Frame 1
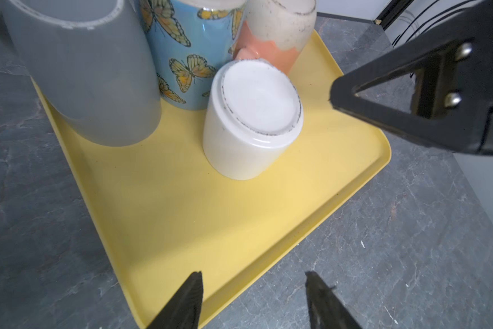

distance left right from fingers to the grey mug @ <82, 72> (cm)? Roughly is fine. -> 10 left
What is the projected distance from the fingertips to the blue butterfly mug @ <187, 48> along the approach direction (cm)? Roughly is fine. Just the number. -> 11
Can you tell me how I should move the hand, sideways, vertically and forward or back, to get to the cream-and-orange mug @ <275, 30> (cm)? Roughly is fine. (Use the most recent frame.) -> 2 right, 12 up, 17 forward
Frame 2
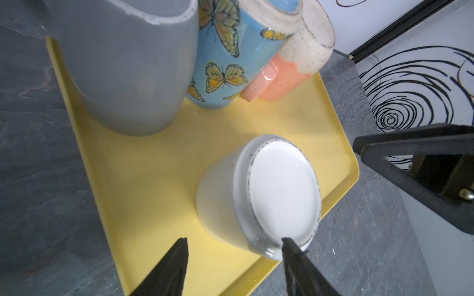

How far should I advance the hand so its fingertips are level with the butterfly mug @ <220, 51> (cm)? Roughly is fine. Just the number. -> 8
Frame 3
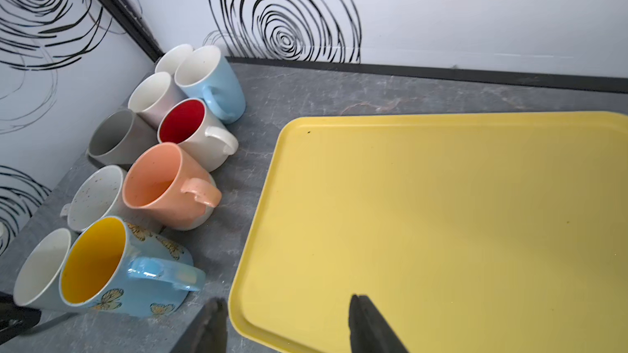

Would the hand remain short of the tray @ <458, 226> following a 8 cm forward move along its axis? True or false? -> true
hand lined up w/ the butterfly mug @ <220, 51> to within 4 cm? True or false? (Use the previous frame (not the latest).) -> false
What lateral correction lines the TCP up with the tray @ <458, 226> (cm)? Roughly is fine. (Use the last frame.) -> 17 right
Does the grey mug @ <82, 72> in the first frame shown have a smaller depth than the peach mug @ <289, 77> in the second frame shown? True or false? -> true
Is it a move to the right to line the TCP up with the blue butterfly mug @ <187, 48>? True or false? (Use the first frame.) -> false
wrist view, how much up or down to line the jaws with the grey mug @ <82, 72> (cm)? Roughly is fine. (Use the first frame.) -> 9 up
